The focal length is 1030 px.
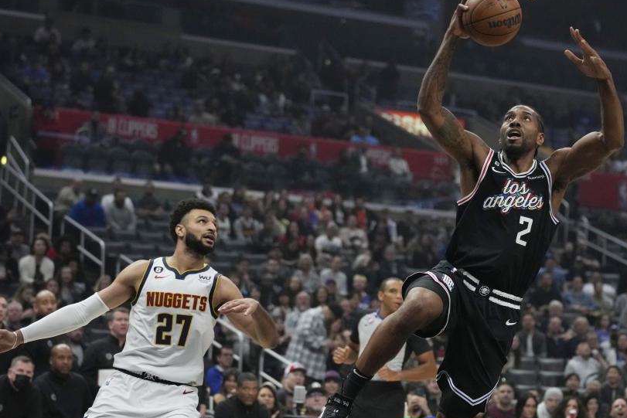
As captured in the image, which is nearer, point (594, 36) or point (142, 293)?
point (142, 293)

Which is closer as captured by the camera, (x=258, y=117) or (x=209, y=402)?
(x=209, y=402)

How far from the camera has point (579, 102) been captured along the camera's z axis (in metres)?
31.6

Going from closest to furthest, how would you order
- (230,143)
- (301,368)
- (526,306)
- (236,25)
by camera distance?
1. (301,368)
2. (526,306)
3. (230,143)
4. (236,25)

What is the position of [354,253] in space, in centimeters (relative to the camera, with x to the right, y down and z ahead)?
(69, 75, 1752)

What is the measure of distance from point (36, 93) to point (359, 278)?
28.7ft

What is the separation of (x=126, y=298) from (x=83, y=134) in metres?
13.8

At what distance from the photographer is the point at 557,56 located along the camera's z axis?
108ft

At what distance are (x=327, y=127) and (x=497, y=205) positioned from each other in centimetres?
1747

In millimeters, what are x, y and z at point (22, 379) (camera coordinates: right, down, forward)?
(-2420, 1423, 8631)

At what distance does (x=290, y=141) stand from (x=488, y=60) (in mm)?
10992

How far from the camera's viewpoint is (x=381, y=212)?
63.2 feet

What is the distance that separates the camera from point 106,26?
82.3 ft

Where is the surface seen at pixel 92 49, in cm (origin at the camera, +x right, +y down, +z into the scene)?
(-489, -352, 2296)

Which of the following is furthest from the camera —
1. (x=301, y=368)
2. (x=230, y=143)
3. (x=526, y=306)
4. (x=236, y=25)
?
(x=236, y=25)

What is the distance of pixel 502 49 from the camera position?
103ft

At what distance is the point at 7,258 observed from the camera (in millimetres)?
13435

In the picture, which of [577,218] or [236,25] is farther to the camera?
[236,25]

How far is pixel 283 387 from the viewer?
38.1ft

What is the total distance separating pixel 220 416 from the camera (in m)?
9.49

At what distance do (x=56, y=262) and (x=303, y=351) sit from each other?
11.4 ft

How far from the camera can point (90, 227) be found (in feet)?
51.9

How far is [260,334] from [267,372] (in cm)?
746
